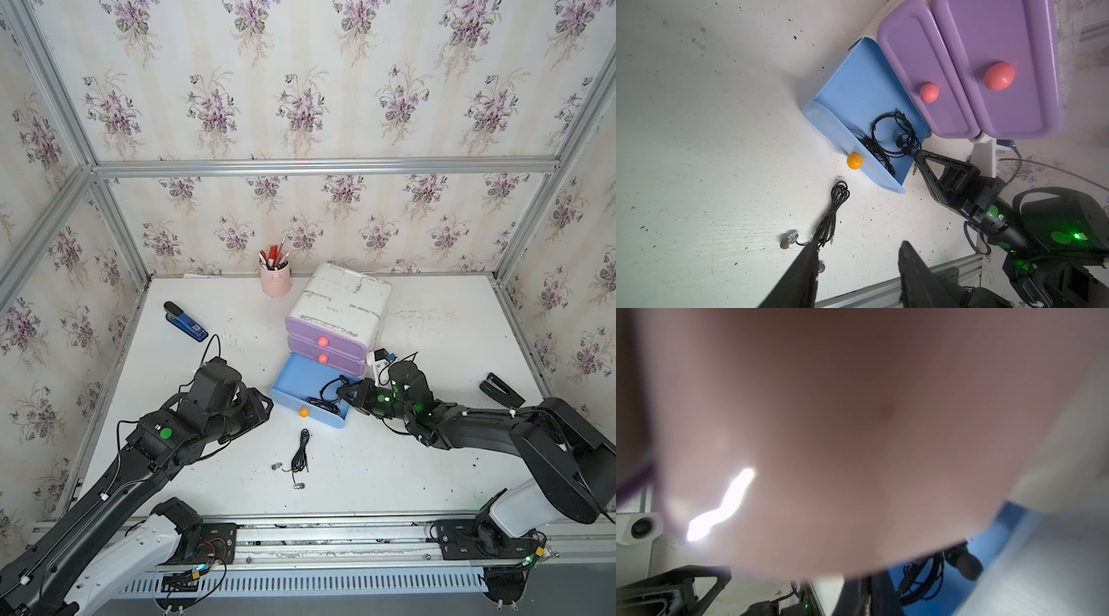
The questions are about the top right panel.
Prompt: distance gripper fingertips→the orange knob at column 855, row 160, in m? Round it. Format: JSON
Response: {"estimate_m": 0.14}

